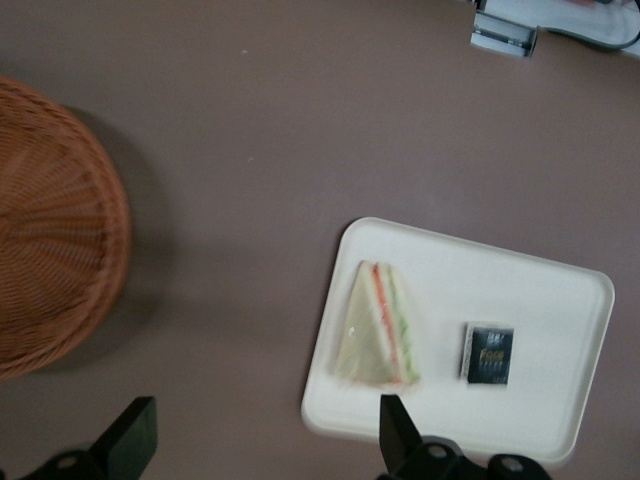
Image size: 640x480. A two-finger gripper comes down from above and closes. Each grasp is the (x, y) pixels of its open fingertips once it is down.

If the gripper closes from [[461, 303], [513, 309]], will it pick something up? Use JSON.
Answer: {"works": false, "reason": "misses"}

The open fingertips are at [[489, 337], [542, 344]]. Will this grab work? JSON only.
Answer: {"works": false, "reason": "finger_hits_object"}

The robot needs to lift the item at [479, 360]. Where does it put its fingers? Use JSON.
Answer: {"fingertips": [[452, 361], [510, 372]]}

